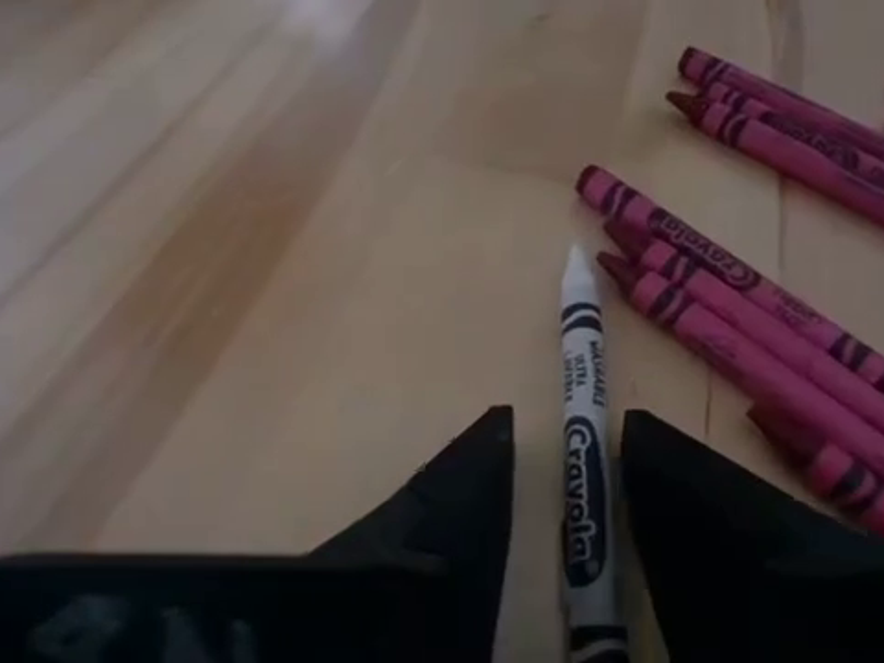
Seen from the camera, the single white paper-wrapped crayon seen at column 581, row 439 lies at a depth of 106 mm.
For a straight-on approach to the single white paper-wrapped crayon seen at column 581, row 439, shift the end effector 1 mm to the right and 2 mm up.
